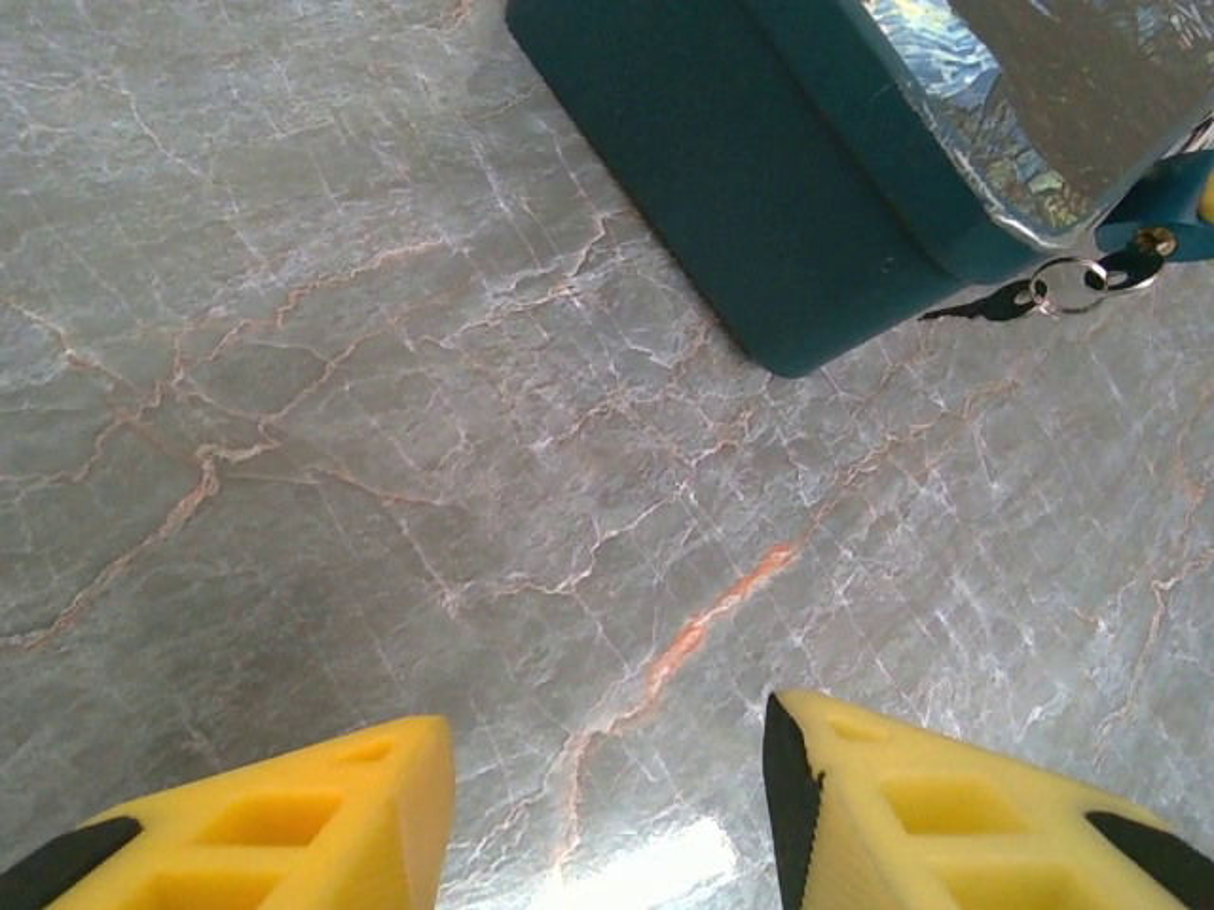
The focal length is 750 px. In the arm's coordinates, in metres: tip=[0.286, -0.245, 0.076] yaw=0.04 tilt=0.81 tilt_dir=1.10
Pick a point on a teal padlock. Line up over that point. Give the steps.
Teal padlock: at (1165, 217)
Where the gripper would land: (464, 697)
Error right in the image ≈ 0.121 m
Error up in the image ≈ 0.094 m
Image right, in the arm's axes = (cos(yaw), sin(yaw)) = (cos(0.04), sin(0.04)) = (0.999, 0.040)
Image up, in the arm's axes = (-sin(yaw), cos(yaw)) = (-0.040, 0.999)
Move = error right * image right + error up * image up = 0.121 * (0.999, 0.040) + 0.094 * (-0.040, 0.999) = (0.117, 0.099) m
Target = tip + move = (0.286, -0.245) + (0.117, 0.099) = (0.403, -0.146) m
Distance to move = sqrt(0.117^2 + 0.099^2) = 0.153 m
Lined up before moving (within 0.02 m)? 0.153 >= 0.02, so no
